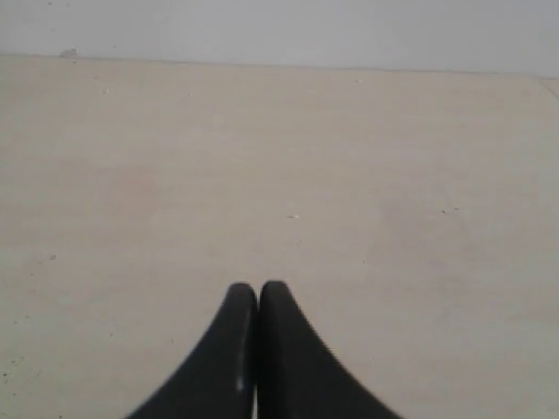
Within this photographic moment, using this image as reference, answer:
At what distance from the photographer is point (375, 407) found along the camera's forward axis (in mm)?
73

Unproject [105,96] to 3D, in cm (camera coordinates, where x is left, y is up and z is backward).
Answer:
(19.6, 12.8, -58.9)

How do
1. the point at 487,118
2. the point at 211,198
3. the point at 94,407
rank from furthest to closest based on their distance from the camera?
the point at 487,118 → the point at 211,198 → the point at 94,407

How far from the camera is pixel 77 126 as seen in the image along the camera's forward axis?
20.92 inches

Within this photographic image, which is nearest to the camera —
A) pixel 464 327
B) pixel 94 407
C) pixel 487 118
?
pixel 94 407

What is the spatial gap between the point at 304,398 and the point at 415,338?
0.288 meters

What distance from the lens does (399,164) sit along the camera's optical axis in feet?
1.668

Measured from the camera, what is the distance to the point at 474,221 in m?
0.444

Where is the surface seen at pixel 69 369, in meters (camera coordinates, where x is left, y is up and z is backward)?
(0.122, -0.092, -0.311)

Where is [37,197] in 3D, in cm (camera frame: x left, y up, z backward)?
(20.1, 1.0, -43.6)

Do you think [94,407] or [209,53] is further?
[209,53]

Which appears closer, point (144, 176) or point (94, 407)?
point (94, 407)

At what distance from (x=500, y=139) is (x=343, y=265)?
0.273m

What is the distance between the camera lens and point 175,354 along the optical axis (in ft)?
1.062

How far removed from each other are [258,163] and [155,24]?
0.272m

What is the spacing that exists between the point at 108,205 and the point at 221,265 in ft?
0.387

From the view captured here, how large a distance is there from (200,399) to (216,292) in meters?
0.294

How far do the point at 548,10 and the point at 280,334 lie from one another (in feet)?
2.228

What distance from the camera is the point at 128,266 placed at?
379 mm

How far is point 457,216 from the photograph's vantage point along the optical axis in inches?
17.70

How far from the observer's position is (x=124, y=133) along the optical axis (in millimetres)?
525

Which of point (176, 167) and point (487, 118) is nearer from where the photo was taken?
point (176, 167)

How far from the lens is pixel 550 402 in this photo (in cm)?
31.6
